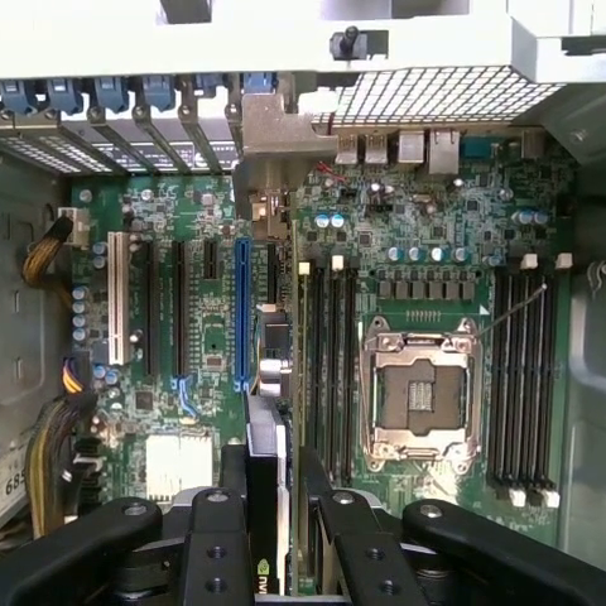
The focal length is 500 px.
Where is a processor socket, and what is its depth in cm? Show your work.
Pixel: (419, 378)
Edge pixels: (418, 458), (422, 334)
Span in the image = √((422 - 418)² + (458 - 334)²) = 124 px
Physical span ≈ 8.2 cm
Depth = focal length · physical span / span in the image = 500 · 8.2 / 124 = 33.1 cm
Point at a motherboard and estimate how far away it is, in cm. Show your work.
Pixel: (426, 283)
Edge pixels: (72, 320), (567, 342)
Span in the image = √((567 - 72)² + (342 - 320)²) = 495 px
Physical span ≈ 31.7 cm
Depth = focal length · physical span / span in the image = 500 · 31.7 / 495 = 32.0 cm
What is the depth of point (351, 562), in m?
0.09
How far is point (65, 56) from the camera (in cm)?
17.6
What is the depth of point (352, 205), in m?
0.31
